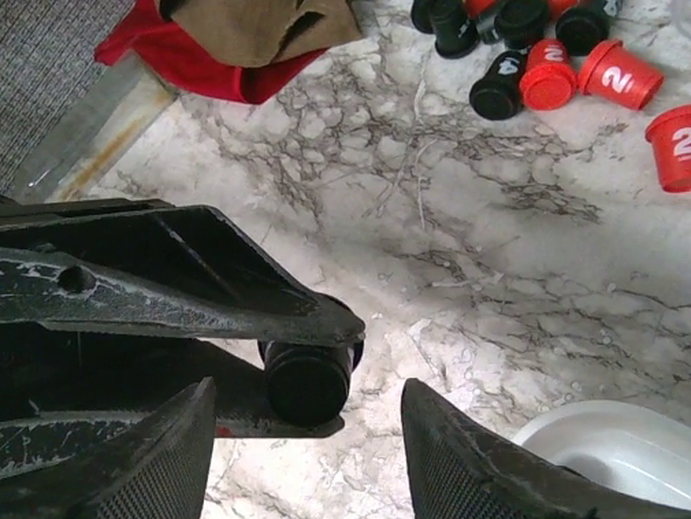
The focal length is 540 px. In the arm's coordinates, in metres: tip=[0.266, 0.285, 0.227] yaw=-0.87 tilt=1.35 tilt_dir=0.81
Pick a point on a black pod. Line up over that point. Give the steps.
Black pod: pixel (497, 99)
Going straight down, the gripper lands at: (315, 408)
Offset right in the image ≈ 0.062 m
Offset up in the image ≈ 0.260 m
Image right, in the arm's axes = (cos(yaw), sin(yaw)) = (cos(-0.87), sin(-0.87)) = (0.645, -0.764)
Image up, in the arm's axes = (-sin(yaw), cos(yaw)) = (0.764, 0.645)
Move = offset right · image right + offset up · image up = 0.062 · (0.645, -0.764) + 0.260 · (0.764, 0.645) = (0.239, 0.120) m
New position = tip + move = (0.266, 0.285) + (0.239, 0.120) = (0.505, 0.405) m
Distance to move = √(0.239² + 0.120²) = 0.267 m
Lined up before the move (within 0.02 m)? 0.267 ≥ 0.02, so no
